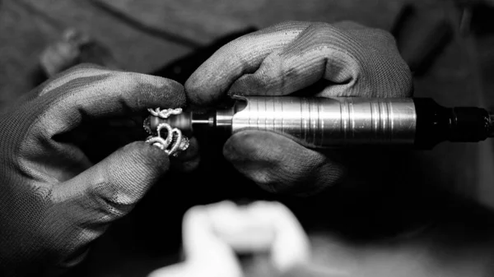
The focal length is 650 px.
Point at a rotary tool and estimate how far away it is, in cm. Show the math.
Position in the image: (345, 120)
Edge pixels: (150, 117), (493, 125)
Size in pixels = √((493 − 150)² + (125 − 117)²) = 343 px
Physical size ≈ 16.9 cm
Depth = focal length × physical size / size in pixels = 650 × 16.9 / 343 = 32.0 cm
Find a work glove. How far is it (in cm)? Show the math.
Position in the image: (304, 77)
Edge pixels: (223, 148), (391, 36)
Size in pixels = √((391 − 223)² + (148 − 36)²) = 202 px
Physical size ≈ 10.6 cm
Depth = focal length × physical size / size in pixels = 650 × 10.6 / 202 = 34.1 cm
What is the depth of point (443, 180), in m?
0.425
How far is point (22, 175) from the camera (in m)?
0.344
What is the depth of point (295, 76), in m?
0.332
